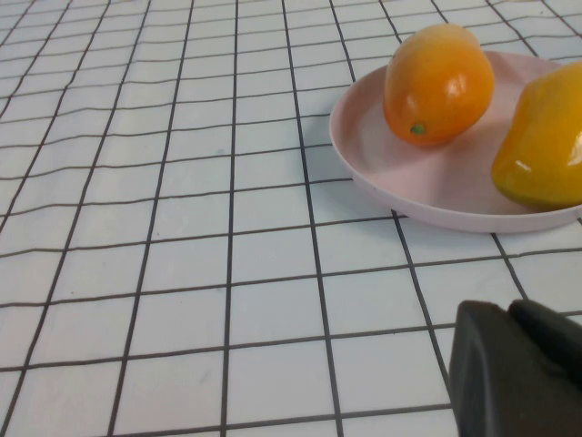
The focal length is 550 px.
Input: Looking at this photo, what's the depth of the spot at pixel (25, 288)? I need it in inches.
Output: Roughly 12.2 in.
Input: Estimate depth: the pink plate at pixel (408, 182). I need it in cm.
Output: Roughly 33.7 cm.
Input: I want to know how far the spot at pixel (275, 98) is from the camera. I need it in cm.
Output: Roughly 43.5 cm.
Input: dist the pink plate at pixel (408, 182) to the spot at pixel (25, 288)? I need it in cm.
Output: Roughly 23.1 cm.
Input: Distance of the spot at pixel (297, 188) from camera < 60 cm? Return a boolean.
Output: True
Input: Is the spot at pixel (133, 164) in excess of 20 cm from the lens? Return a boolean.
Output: True
